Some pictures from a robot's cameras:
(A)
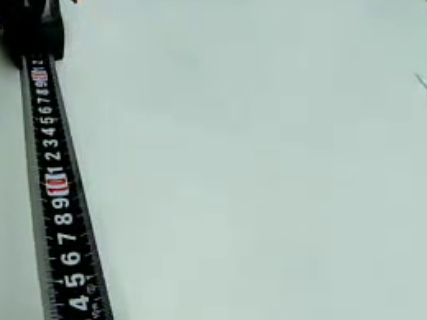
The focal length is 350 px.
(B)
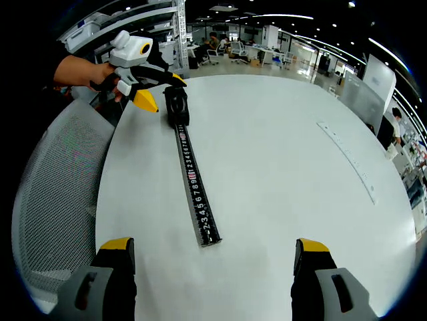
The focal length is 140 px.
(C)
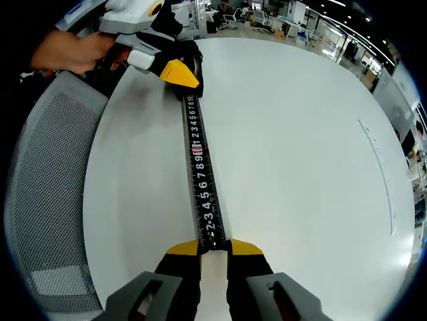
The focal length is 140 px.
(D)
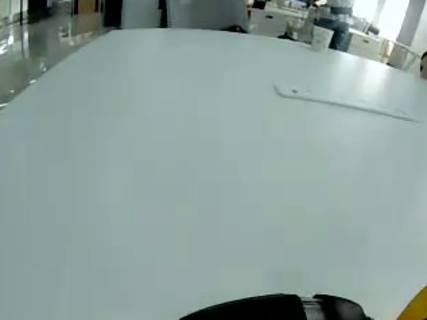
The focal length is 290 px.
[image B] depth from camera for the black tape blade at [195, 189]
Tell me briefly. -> Looks like 7.7 in.
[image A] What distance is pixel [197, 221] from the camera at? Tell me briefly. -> Pixel [197, 221] sits about 6.6 in away.
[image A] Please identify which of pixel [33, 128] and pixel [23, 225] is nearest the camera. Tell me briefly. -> Pixel [23, 225] is in front.
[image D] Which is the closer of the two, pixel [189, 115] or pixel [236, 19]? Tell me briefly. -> Pixel [189, 115], I think.
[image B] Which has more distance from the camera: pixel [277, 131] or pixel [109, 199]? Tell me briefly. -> The farther one is pixel [277, 131].
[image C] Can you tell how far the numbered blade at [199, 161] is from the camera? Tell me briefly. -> It's roughly 5.4 in from the lens.
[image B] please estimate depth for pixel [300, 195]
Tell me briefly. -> The depth is 7.7 in.
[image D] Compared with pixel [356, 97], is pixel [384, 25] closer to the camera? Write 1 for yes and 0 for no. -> 0
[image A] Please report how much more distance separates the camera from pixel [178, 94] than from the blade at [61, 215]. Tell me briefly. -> 3.3 in more distance.
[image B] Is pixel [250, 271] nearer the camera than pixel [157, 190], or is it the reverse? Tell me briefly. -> Pixel [250, 271] is closer.
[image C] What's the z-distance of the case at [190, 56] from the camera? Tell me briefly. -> I'd say 6.0 in.
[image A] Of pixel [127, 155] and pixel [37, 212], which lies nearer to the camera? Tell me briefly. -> Looks like pixel [37, 212].
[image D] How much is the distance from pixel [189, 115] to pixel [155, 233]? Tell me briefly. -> The distance is about 7.7 in.
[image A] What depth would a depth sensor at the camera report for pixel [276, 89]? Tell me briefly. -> 9.9 in.
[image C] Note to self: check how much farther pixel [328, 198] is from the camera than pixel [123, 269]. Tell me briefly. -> 0.9 in behind.
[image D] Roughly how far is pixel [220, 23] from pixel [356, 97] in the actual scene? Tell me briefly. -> Just about 32.1 in.
